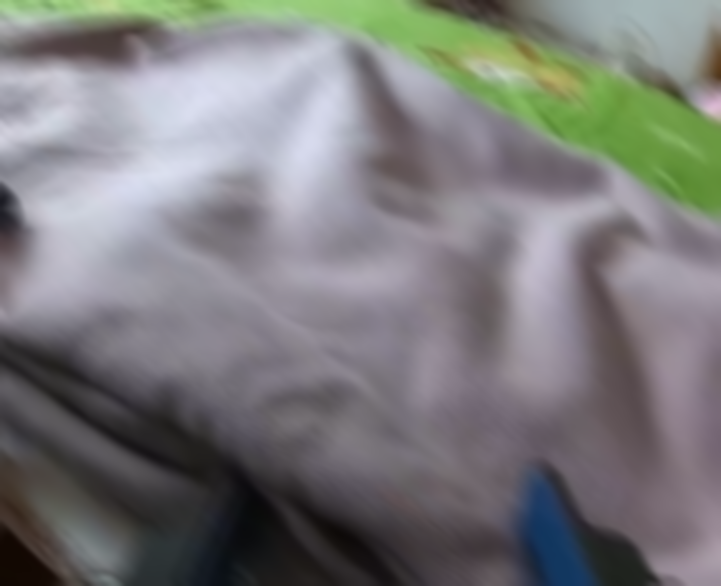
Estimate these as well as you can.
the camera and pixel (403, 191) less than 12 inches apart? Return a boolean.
true
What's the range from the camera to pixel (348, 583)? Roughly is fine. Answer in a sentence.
The distance from the camera to pixel (348, 583) is 4 inches.
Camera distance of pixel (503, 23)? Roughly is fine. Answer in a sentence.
Pixel (503, 23) sits 60 inches from the camera.
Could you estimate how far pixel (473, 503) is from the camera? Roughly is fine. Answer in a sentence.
Pixel (473, 503) is at a depth of 5 inches.
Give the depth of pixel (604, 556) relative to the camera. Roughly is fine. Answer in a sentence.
Seen from the camera, pixel (604, 556) lies at a depth of 3 inches.
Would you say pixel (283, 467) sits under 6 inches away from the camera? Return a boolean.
true
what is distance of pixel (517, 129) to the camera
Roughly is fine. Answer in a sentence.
From the viewpoint of this photo, pixel (517, 129) is 11 inches away.
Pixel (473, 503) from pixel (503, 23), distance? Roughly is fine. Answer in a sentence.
From pixel (473, 503) to pixel (503, 23) it is 65 inches.
